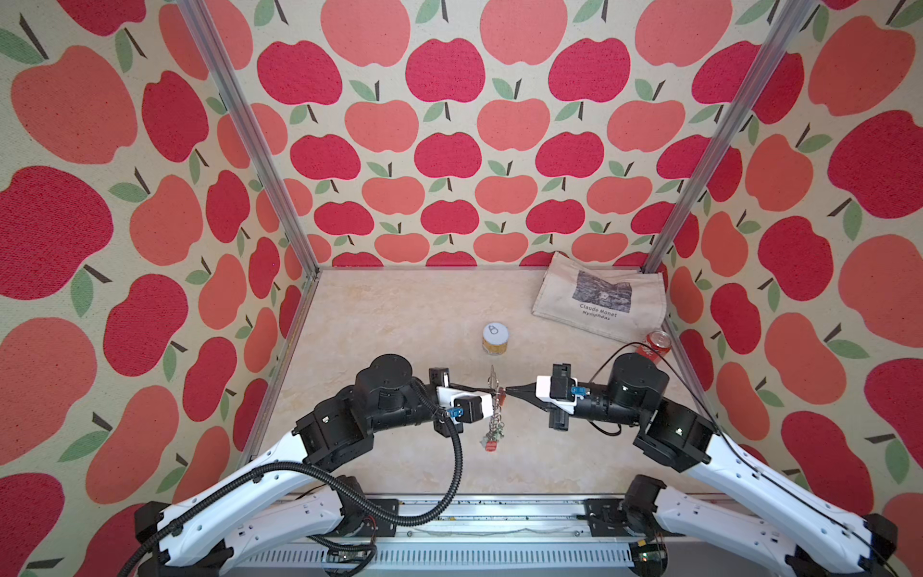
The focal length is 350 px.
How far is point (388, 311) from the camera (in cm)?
112.9
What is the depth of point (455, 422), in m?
0.472
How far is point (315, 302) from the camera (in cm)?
115.4
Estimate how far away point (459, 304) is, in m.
1.148
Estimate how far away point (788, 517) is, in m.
0.426
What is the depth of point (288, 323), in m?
1.152
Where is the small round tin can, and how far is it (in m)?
(495, 335), 0.995 m
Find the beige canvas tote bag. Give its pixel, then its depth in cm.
(626, 305), 101.9 cm
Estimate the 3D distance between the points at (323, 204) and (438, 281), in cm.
43.5
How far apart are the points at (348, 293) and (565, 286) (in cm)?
70.2
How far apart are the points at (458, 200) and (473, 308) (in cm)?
34.0
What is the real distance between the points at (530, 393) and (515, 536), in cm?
38.2
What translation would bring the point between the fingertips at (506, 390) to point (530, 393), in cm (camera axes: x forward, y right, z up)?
-3.2, 3.4, 0.3
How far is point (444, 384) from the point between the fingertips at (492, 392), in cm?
10.3
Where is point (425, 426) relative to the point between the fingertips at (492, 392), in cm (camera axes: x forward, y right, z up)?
-5.8, -10.8, -3.8
